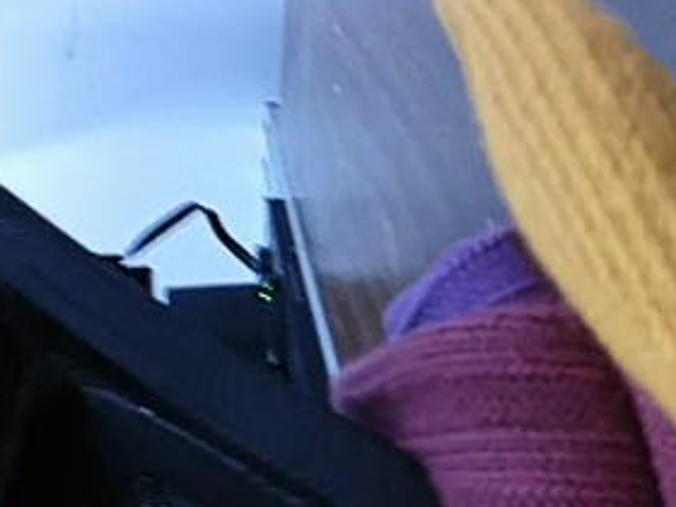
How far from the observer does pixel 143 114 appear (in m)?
0.57

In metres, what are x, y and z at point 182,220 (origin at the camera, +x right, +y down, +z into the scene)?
(-0.118, -0.025, 0.616)

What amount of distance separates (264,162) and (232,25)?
108mm

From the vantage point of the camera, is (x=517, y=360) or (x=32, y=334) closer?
(x=517, y=360)

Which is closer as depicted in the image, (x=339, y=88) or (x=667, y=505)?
(x=667, y=505)

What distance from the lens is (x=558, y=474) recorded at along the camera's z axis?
70mm

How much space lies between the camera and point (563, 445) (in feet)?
0.23

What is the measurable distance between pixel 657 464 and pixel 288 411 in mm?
41

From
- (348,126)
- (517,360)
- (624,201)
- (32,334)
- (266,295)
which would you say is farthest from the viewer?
(266,295)

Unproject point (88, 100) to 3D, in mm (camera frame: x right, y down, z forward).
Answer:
(-178, -107, 556)

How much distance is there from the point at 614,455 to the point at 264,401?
4.0 centimetres

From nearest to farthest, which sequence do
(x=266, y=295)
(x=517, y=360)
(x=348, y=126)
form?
1. (x=517, y=360)
2. (x=348, y=126)
3. (x=266, y=295)

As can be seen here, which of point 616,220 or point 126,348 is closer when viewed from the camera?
point 616,220

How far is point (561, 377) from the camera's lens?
0.07 meters

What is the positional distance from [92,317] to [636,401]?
2.40 inches

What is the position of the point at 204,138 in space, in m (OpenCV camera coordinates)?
(-0.098, -0.082, 0.587)

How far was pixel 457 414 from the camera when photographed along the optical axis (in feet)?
0.26

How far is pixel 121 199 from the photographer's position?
603 mm

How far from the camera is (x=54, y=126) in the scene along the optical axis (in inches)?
22.13

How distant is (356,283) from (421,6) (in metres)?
0.11

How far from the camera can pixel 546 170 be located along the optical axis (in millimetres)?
59

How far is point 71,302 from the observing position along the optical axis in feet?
0.31

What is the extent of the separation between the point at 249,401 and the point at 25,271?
0.03m
